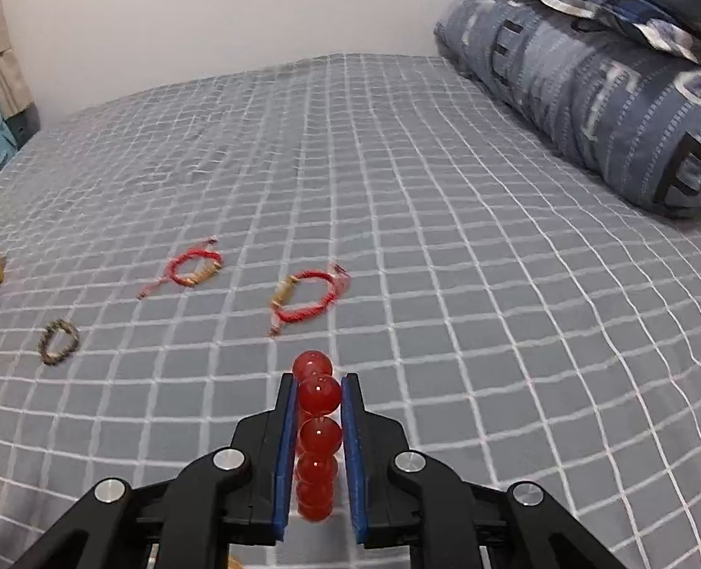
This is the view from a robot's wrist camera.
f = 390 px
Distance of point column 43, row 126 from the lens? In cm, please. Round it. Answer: 99cm
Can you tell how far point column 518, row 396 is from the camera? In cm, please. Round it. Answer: 26cm
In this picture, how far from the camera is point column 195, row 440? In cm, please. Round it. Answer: 25cm
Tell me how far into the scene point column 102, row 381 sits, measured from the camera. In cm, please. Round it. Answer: 28cm
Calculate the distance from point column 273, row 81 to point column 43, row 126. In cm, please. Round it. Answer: 91cm
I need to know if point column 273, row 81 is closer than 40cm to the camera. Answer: no
